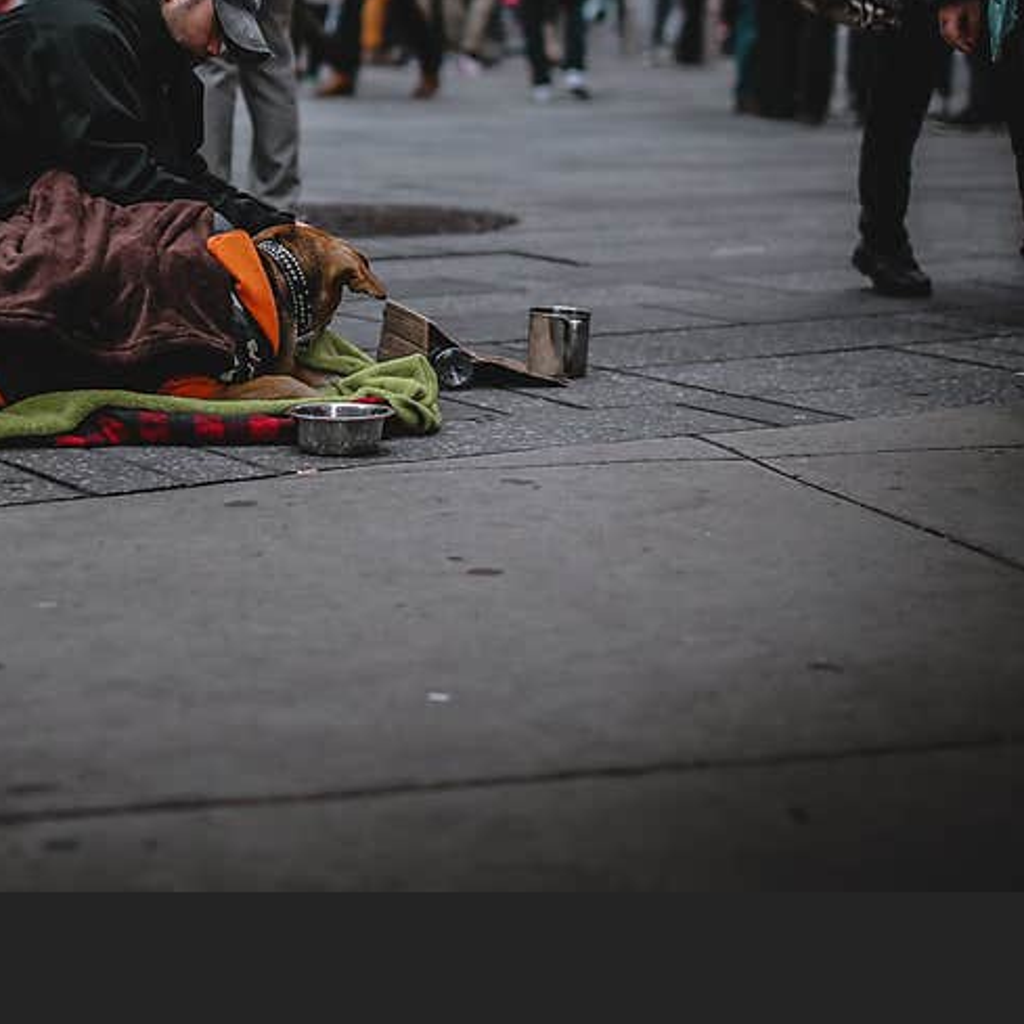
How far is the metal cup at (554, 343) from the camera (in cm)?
594.1
